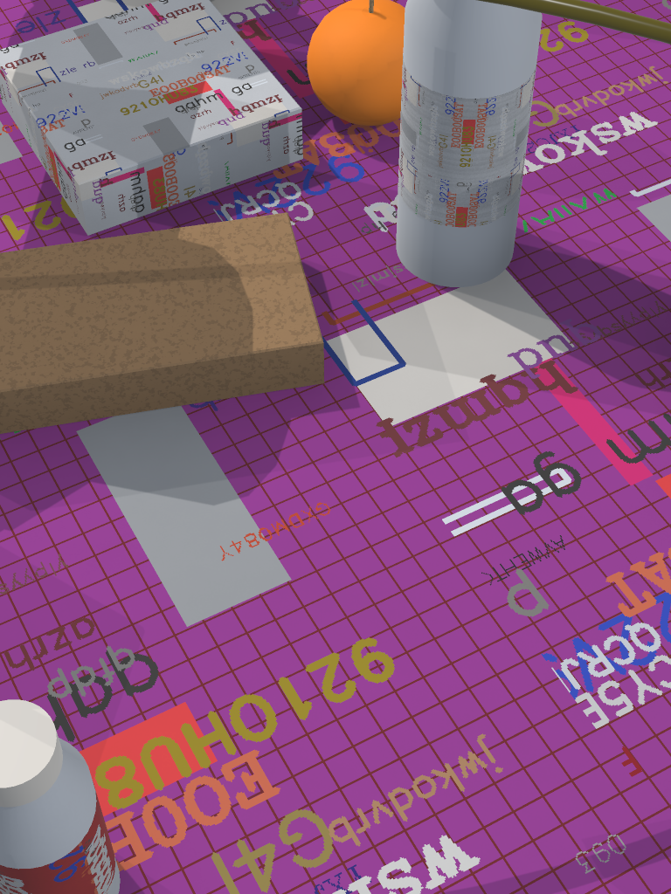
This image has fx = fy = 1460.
> What is the distance between the camera and the surface at 501,855? (in centimeters)
53.7 centimetres.
> What is the distance between the camera and the surface at 444,116? (in centimeters)
64.6 centimetres.
> What is the distance between the camera and the surface at 410,44? (in centimeters)
63.6 centimetres.
> What is the distance between the camera and the box at 148,110? (in centimeters)
75.8 centimetres.
> What is the distance between the camera and the surface at 252,346? (in centimeters)
66.0 centimetres.
